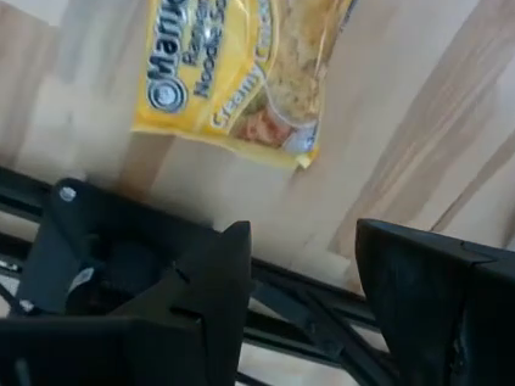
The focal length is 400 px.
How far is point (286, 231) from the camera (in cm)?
31.2
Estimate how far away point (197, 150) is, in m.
0.271
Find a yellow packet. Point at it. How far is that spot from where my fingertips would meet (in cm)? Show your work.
Where the fingertips would meet: at (303, 240), depth: about 11.0 cm
Yellow packet: at (251, 4), depth: about 19.7 cm
Ahead = object depth - fingertip depth = 19.7 - 11.0 = 8.7 cm
Right of the fingertips: about -1.8 cm
Down from the fingertips: about -10.3 cm
Straight-line distance = sqrt(ahead^2 + right^2 + down^2) = sqrt(8.7^2 + (-1.8)^2 + (-10.3)^2) = 13.6 cm
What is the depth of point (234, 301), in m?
0.078
